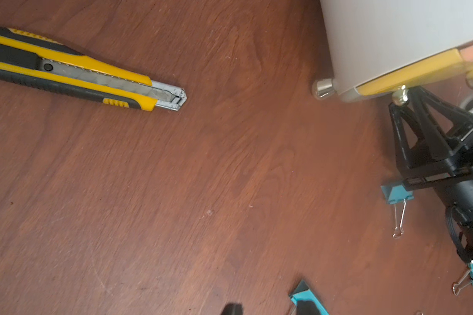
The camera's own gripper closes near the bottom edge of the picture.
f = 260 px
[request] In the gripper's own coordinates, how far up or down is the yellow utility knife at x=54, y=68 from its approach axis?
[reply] Up: 5.9 cm.
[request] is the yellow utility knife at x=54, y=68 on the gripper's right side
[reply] Nope.
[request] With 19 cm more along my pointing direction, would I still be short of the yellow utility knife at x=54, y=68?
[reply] Nope.
